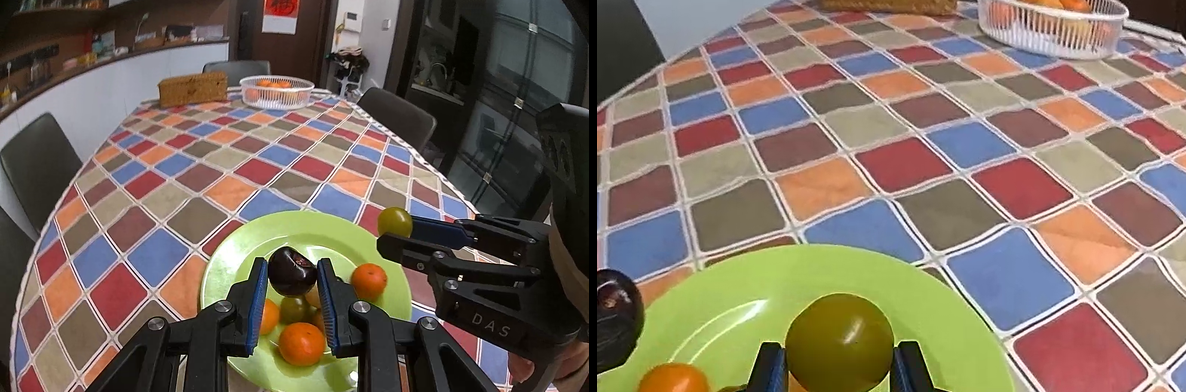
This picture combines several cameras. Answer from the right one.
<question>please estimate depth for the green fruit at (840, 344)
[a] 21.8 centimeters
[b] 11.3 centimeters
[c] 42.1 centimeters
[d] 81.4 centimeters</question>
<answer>b</answer>
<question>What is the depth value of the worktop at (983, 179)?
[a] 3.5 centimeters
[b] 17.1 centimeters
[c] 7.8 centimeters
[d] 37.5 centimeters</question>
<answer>d</answer>
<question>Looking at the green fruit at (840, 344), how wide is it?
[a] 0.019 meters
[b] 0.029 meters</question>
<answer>b</answer>
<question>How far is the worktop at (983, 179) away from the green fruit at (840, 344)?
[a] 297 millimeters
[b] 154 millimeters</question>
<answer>a</answer>
